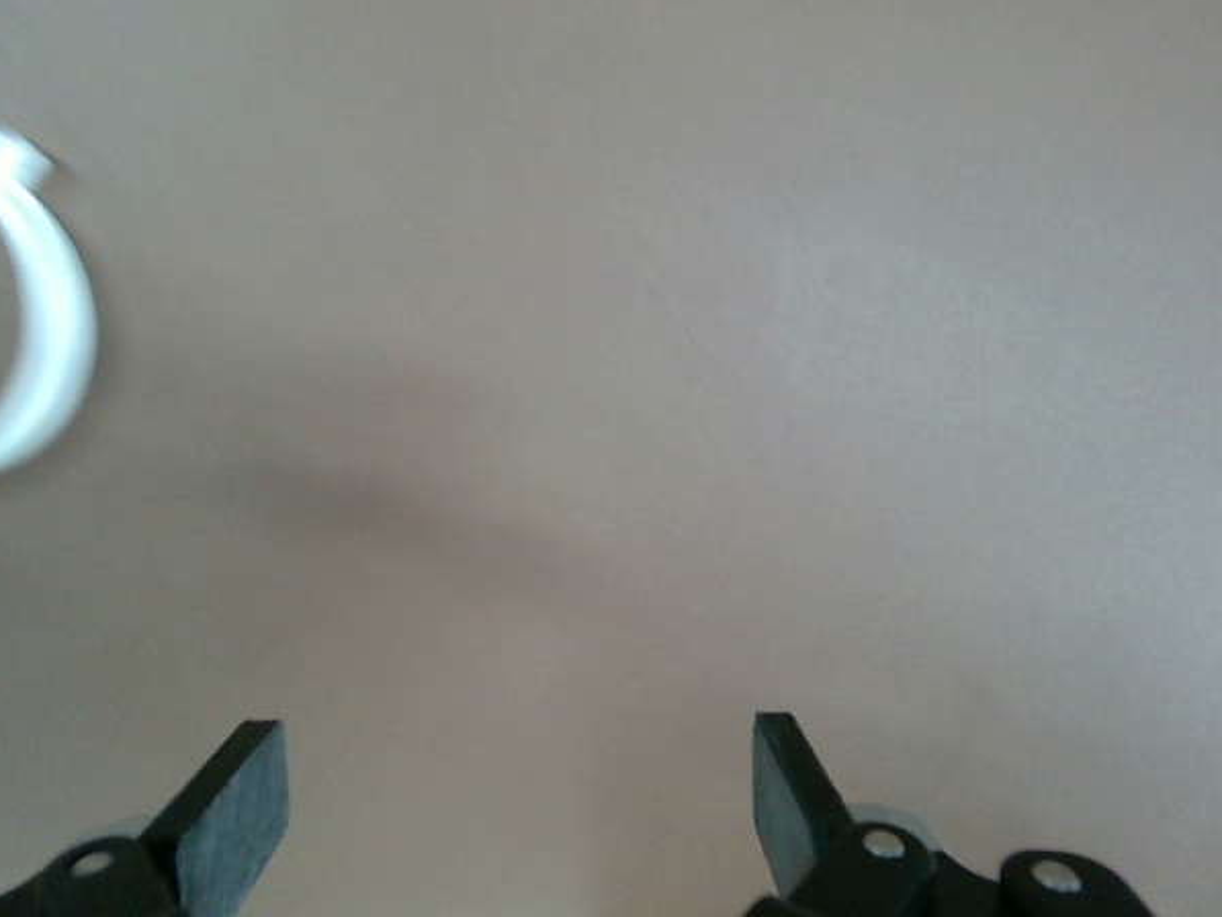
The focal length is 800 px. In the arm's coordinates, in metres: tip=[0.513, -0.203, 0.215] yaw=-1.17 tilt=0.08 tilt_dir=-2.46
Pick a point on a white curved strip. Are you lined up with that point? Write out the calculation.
White curved strip: pixel (46, 385)
Where the gripper would land: (541, 484)
Offset right in the picture ≈ -0.226 m
Offset up in the picture ≈ 0.054 m
Picture right, in the arm's axes = (cos(yaw), sin(yaw)) = (cos(-1.17), sin(-1.17)) = (0.390, -0.921)
Picture up, in the arm's axes = (-sin(yaw), cos(yaw)) = (0.921, 0.390)
Move = offset right × picture right + offset up × picture up = -0.226 × (0.390, -0.921) + 0.054 × (0.921, 0.390) = (-0.038, 0.229) m
Goal = tip + move = (0.513, -0.203) + (-0.038, 0.229) = (0.475, 0.026) m
Distance to move = √((-0.038)² + 0.229²) = 0.232 m
Lined up (within 0.02 m)? 0.232 ≥ 0.02, so no
